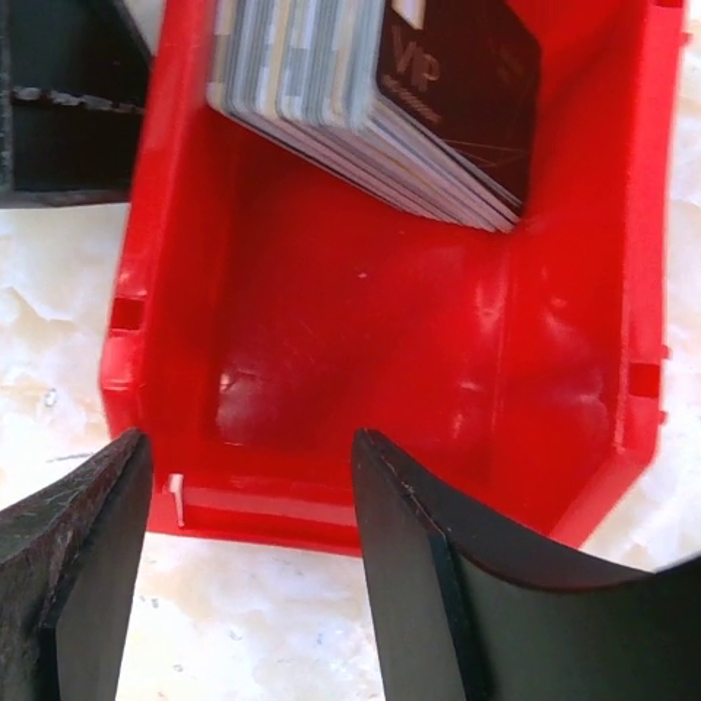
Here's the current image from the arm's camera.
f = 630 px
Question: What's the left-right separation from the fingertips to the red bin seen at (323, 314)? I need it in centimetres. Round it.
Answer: right: 2 centimetres

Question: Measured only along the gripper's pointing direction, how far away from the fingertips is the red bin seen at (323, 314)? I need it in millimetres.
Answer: about 68 millimetres

